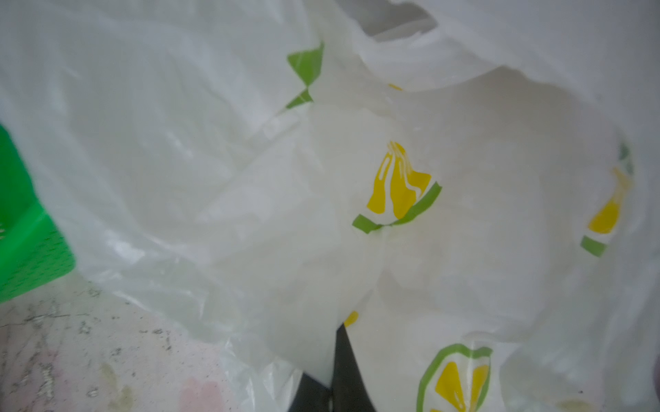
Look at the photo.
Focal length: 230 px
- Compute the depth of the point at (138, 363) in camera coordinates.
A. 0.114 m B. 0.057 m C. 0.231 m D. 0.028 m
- C
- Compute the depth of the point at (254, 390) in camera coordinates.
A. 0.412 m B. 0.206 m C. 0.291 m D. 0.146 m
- B
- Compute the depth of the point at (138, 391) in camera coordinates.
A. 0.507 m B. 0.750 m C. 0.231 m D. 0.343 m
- C
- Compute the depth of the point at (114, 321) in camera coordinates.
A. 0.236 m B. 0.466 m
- A
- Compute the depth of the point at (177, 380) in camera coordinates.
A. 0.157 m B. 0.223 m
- B
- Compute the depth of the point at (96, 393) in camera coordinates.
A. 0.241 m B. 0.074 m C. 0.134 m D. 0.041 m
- A
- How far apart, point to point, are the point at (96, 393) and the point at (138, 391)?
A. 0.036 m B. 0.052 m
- B
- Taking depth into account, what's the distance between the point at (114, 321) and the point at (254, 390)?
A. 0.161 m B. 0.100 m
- A
